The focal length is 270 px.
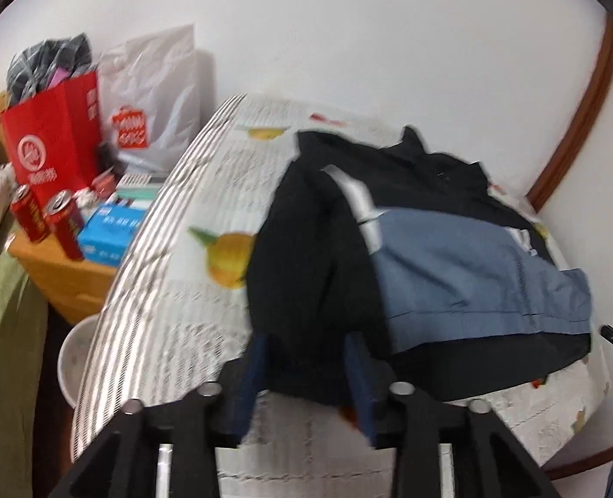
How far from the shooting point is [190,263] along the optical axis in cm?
20.1

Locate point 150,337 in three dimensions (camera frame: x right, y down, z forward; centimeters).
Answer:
(-10.8, 5.9, 15.5)

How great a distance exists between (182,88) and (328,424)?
57.5cm

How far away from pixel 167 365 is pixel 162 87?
48.2 centimetres

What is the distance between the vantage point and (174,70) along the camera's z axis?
0.377m

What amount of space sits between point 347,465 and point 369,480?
0.020 metres

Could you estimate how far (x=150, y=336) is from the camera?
0.507 ft

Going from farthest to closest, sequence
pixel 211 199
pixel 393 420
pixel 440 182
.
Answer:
pixel 440 182 > pixel 211 199 > pixel 393 420

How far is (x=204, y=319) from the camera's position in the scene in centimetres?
17.4

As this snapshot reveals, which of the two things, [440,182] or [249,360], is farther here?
[440,182]

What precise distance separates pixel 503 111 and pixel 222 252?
0.728 meters

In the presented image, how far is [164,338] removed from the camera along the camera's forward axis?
0.514 feet

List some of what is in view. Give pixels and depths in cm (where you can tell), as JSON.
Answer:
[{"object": "white plastic bag", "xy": [153, 100], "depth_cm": 38.6}, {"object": "table", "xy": [171, 282], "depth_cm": 18.6}, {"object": "red paper bag", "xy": [56, 137]}, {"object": "jacket", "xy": [461, 269]}, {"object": "blue box", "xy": [110, 236], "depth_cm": 31.5}]

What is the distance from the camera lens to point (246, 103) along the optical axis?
1.510ft

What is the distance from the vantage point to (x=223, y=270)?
0.205 meters

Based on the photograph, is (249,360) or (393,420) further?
(249,360)

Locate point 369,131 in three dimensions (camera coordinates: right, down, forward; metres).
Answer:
(0.126, -0.241, 0.497)

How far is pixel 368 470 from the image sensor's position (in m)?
0.129
